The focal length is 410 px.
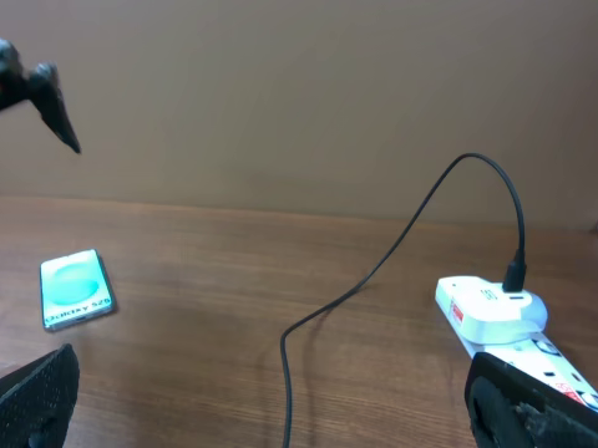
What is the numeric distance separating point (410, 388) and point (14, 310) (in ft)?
1.319

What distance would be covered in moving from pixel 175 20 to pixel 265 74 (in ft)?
0.480

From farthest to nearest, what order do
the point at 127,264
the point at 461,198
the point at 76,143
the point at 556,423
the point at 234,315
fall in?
the point at 461,198 → the point at 127,264 → the point at 234,315 → the point at 76,143 → the point at 556,423

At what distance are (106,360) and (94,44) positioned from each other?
0.471 meters

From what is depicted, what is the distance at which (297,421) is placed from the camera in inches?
11.71

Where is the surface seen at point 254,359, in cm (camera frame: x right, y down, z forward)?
(-3.9, 11.9, 35.3)

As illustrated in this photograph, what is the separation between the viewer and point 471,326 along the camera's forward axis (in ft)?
1.093

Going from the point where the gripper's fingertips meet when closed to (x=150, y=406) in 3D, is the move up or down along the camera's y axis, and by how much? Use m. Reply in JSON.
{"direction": "down", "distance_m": 0.107}

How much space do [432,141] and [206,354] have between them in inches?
16.05

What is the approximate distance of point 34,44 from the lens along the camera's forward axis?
59.1 cm

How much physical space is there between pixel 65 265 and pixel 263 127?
1.068ft

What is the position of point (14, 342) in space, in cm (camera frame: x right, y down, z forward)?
(-27.2, 11.4, 36.6)

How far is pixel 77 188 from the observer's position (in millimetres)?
693

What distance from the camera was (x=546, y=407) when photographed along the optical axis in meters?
0.071

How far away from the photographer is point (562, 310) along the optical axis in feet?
1.377

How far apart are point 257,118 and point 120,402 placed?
415mm

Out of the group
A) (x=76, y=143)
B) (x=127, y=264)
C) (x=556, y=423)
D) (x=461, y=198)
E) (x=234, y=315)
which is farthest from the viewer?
(x=461, y=198)

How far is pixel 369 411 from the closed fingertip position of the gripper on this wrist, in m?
0.243

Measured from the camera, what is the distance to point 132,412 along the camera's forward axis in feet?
0.981

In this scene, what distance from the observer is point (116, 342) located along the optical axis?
0.368 meters

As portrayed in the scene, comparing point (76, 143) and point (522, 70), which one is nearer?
point (76, 143)

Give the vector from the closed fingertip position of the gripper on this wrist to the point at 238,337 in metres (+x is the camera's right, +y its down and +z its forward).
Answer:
(-0.051, 0.073, 0.283)

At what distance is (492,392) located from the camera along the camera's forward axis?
0.087 m

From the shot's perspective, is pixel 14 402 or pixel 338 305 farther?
pixel 338 305

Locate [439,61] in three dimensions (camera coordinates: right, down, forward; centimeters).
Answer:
(17.7, -20.6, 52.1)

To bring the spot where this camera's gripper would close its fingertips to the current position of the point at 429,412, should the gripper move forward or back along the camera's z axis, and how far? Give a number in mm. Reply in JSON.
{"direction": "forward", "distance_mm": 211}

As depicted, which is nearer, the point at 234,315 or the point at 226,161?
the point at 234,315
